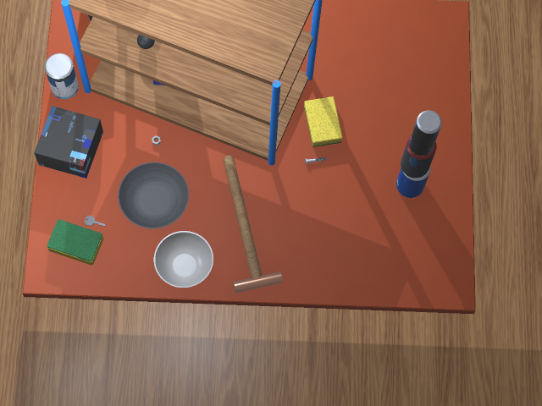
Please tell me the depth of the bowl located at column 183, row 259 as seen from the camera.
Answer:
3.0 m, roughly.
How far does the spot at column 179, row 188 lie from the point of view of this shot?
Answer:
3.1 m from the camera.
Let me check the distance from the sponge located at column 74, row 242 to the can located at column 61, row 76.
Answer:
Roughly 0.4 m.
Is the spot at column 428, row 388 nearer the camera than the sponge located at column 74, row 242, or is it the reverse?
Answer:
The sponge located at column 74, row 242 is closer to the camera.
What distance separates the can located at column 61, row 76 from the camera?
Answer:
Around 3.0 m.
How far away does the spot at column 148, row 170 sit from the point where this was shot?
Answer:
Looks like 3.1 m.
Measure the spot at column 158, row 211 to the spot at column 169, row 16, straight line.
Answer:
Around 0.5 m, point to point.
Please tell me the depth of the spot at column 158, row 211 as seen from the camera.
Answer:
Around 3.1 m.
